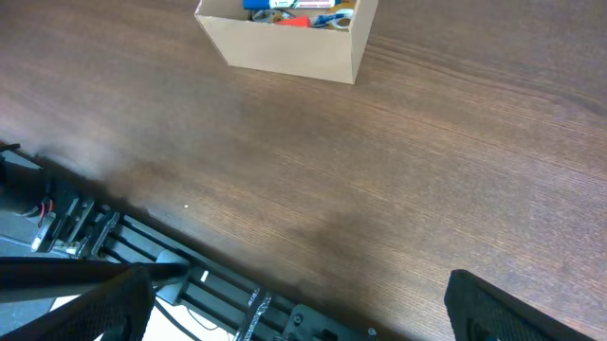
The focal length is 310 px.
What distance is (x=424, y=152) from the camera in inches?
14.31

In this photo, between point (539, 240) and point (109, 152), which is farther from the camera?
point (109, 152)

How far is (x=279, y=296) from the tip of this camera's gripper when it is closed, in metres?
0.264

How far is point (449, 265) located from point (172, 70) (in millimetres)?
470

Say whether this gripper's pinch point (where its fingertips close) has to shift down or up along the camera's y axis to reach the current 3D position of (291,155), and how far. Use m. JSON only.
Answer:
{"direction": "up", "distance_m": 0.052}

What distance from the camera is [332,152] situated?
15.25 inches

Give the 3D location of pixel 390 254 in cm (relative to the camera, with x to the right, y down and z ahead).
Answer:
(9.9, 9.4, 33.9)

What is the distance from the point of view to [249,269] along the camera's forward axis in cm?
36.7

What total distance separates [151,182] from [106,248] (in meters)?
0.100

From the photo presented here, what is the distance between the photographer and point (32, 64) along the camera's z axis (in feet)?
1.822

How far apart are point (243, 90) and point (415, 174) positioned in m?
0.262

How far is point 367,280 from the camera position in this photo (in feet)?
1.103

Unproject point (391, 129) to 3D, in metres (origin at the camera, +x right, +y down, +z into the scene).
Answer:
(0.112, -0.050, 0.380)

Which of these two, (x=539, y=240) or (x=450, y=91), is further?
(x=450, y=91)

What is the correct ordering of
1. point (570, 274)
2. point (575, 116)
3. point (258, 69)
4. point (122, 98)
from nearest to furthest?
1. point (570, 274)
2. point (575, 116)
3. point (258, 69)
4. point (122, 98)

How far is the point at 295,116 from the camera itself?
413mm

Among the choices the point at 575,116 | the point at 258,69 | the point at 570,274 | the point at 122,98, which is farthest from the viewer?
the point at 122,98

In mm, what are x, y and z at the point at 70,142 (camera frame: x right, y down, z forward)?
(-365, -43, 483)

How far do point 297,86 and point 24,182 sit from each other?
1.223ft

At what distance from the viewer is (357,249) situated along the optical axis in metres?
0.348

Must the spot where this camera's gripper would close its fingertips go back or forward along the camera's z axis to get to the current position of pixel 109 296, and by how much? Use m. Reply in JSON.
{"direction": "back", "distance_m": 0.021}

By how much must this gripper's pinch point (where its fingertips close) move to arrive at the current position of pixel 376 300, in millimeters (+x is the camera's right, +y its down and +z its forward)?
(81, 106, 234)

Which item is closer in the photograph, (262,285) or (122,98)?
(262,285)

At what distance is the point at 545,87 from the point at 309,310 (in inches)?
14.54

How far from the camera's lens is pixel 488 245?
321mm

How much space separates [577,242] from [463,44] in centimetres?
26.0

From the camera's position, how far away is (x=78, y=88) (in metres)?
0.515
